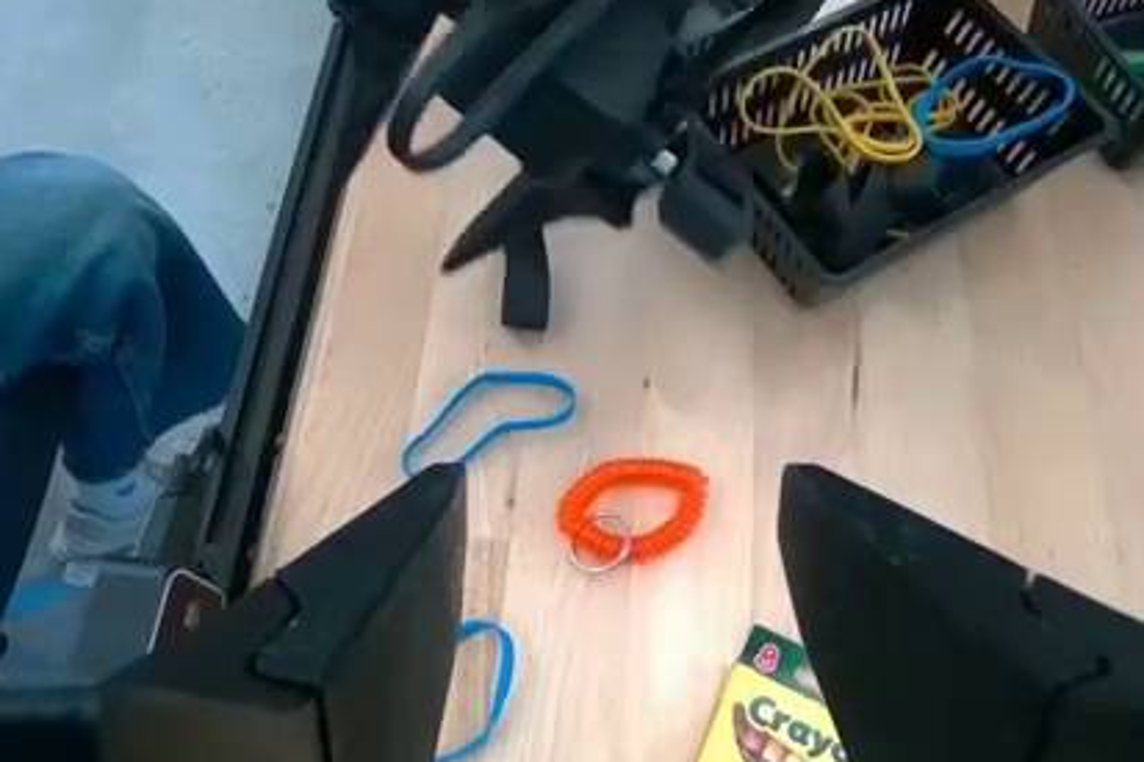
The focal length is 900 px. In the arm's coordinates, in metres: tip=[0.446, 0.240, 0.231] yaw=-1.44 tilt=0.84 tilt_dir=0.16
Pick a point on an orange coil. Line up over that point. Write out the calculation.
Orange coil: pixel (632, 508)
Spot straight below the gripper: (602, 712)
Gap right in the picture ≈ 0.014 m
Gap up in the picture ≈ 0.076 m
Picture right, in the arm's axes = (cos(yaw), sin(yaw)) = (cos(-1.44), sin(-1.44)) = (0.130, -0.991)
Picture up, in the arm's axes = (-sin(yaw), cos(yaw)) = (0.991, 0.130)
Move = gap right * picture right + gap up * picture up = 0.014 * (0.130, -0.991) + 0.076 * (0.991, 0.130) = (0.077, -0.004) m
New position = tip + move = (0.446, 0.240) + (0.077, -0.004) = (0.523, 0.236) m
Length of the move = sqrt(0.077^2 + (-0.004)^2) = 0.077 m
Already lined up (within 0.02 m)? 0.077 >= 0.02, so no
